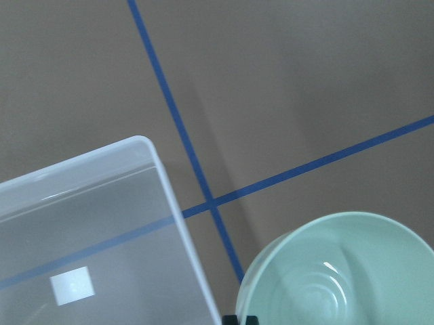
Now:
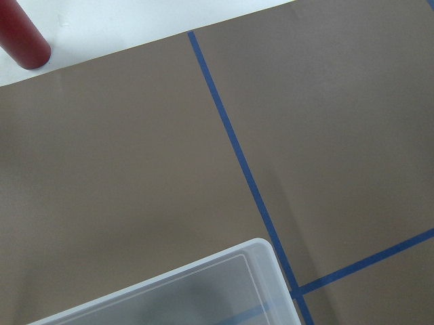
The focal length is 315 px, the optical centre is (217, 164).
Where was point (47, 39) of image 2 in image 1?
out of view
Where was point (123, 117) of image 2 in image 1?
[61, 22]
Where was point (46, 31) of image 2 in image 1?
out of view
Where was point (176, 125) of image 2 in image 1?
[118, 29]
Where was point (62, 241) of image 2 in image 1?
[6, 152]
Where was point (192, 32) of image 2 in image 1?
out of view
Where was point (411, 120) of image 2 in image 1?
[380, 14]
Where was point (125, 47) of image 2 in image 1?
out of view
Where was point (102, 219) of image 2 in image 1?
[45, 130]
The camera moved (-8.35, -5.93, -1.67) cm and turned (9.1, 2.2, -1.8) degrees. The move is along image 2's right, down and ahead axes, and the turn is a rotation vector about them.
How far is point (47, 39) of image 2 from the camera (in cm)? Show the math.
Same point in image 1: out of view, so can't triangulate
Depth by eye ≈ 56.9 cm
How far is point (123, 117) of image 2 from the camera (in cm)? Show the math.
Same point in image 1: (61, 22)
Lens distortion: small
With the camera's turn undone = (61, 22) rotated by (-9.1, -2.2, 1.8) degrees = (59, 72)
Shift in x = 59 − 123 = -64 px
Pixels from centre = 59 − 217 = -158 px
Depth = (focal length × move right − pixels from centre × move ahead) ÷ shift = (315 × (-8.35) − (-158) × (-1.67)) ÷ (-64) = (-2630.25 − 263.86) ÷ (-64) = -2894.11 ÷ (-64) = 45.2 cm
